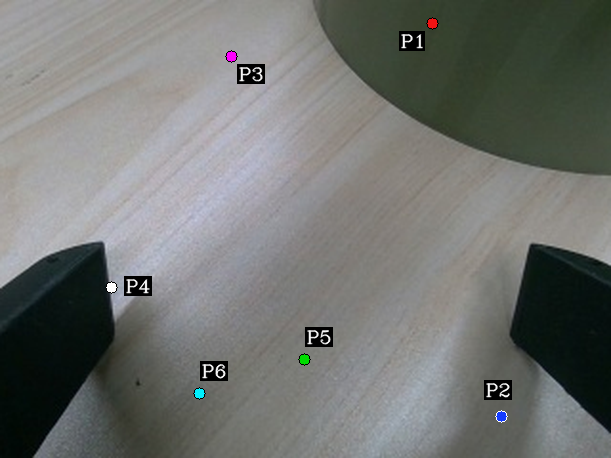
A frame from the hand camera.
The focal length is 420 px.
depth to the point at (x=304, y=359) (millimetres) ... 95
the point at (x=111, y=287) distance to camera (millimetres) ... 98
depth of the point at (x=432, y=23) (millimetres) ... 99
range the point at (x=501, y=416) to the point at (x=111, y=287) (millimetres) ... 94
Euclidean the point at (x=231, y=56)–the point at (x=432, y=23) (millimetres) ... 66
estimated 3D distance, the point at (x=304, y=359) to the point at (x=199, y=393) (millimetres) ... 25
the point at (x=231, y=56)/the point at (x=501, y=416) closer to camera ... point at (x=501, y=416)
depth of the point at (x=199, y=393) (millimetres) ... 90
